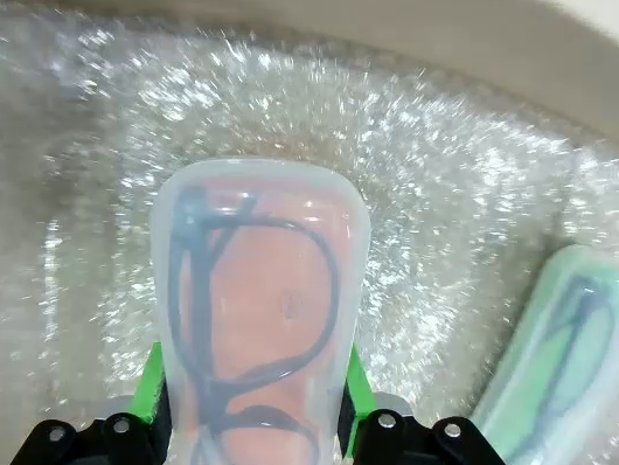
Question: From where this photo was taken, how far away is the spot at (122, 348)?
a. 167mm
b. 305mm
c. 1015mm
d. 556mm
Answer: a

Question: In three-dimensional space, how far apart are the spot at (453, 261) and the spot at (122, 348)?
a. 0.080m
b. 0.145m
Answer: b

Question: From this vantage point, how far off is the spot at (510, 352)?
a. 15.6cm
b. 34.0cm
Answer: a

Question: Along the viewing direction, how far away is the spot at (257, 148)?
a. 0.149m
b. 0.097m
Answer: a

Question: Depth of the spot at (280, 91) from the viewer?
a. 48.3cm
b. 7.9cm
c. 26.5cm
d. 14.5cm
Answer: d

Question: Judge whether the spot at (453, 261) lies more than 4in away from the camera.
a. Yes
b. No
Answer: a

